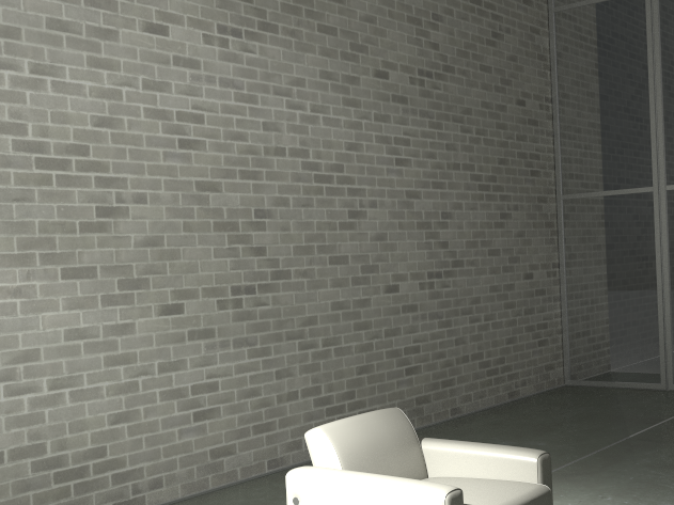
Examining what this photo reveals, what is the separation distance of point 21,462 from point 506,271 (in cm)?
561

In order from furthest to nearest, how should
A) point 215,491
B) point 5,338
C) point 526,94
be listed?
1. point 526,94
2. point 215,491
3. point 5,338

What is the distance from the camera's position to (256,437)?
6.44 metres

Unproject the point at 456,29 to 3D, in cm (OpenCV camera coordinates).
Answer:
(108, -203, 880)

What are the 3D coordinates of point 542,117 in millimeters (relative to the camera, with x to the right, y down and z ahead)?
(2130, -1398, 10106)

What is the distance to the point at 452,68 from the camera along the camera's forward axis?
28.6 feet

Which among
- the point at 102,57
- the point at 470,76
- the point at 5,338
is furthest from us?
the point at 470,76

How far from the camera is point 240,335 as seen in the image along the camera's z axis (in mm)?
6364

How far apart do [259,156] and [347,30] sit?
4.97 ft

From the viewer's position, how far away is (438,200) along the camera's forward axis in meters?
8.43

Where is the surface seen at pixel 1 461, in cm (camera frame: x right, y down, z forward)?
(-177, 111, 487)

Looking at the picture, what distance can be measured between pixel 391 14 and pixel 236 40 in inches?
77.0

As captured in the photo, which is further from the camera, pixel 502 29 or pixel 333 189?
pixel 502 29

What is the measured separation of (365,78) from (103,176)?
283 cm

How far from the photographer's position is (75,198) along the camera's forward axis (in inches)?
210

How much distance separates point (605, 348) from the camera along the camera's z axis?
10.0m

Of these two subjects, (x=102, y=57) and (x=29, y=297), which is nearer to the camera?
(x=29, y=297)

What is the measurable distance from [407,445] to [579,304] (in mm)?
6022

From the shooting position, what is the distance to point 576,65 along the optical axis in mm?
10146

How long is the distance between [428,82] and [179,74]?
2980 millimetres

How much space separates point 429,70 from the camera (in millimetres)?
8409

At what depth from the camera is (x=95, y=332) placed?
17.7ft

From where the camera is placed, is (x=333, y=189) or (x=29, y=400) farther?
(x=333, y=189)
